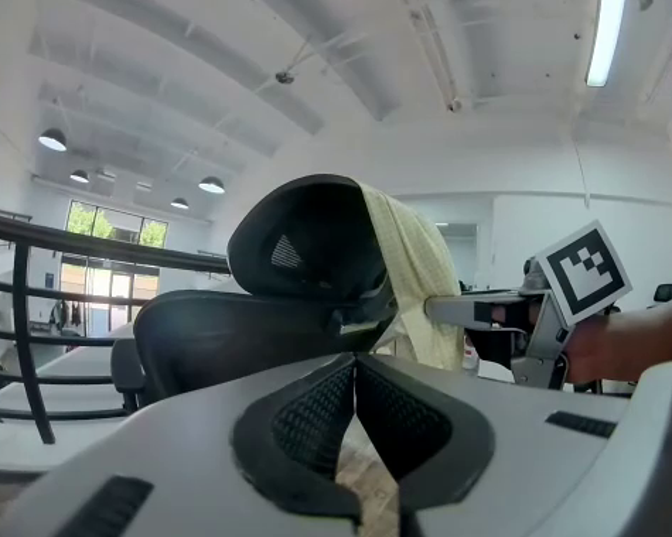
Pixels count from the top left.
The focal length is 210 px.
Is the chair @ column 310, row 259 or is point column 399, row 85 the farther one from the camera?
Point column 399, row 85.

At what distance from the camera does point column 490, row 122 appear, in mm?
1979 mm.

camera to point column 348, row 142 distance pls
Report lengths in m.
3.202 m.

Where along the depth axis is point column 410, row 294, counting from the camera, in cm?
22.0 cm.

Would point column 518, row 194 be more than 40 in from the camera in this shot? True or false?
True.

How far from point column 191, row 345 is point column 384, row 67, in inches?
125.9 in.

